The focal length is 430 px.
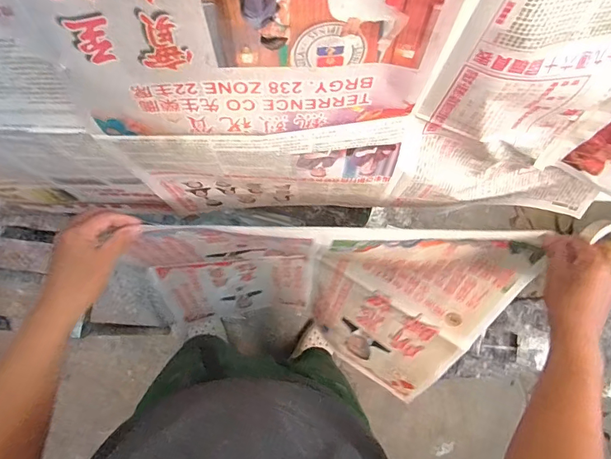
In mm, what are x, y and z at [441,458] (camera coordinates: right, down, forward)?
(460, 777, 1447)

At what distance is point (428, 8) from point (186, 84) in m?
0.19

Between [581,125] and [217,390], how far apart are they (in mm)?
454

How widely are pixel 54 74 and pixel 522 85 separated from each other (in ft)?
1.24

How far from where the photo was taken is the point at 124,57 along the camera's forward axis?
0.32 meters

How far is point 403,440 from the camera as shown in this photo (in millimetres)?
1480

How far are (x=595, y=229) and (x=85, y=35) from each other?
0.59 m

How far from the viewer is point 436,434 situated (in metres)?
1.46

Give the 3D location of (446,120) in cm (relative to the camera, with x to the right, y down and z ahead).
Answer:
(13.4, -10.4, 40.5)

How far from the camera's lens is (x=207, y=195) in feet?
2.03

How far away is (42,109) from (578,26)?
0.44 metres

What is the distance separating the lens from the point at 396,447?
58.30 inches

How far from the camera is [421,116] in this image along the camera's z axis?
42.0 cm

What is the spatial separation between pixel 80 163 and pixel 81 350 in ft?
3.70

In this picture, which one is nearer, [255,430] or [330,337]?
[255,430]

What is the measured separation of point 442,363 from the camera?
0.83 meters

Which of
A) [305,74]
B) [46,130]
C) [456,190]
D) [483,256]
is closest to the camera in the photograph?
[305,74]

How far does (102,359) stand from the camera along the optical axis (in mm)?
1423

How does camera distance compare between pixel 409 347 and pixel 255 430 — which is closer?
pixel 255 430

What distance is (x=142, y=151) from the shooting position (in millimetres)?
437

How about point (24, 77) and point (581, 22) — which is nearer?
point (581, 22)

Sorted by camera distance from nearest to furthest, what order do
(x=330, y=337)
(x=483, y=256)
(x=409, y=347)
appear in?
1. (x=483, y=256)
2. (x=409, y=347)
3. (x=330, y=337)

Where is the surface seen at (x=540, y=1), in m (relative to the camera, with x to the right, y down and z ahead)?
(0.143, -0.139, 0.260)
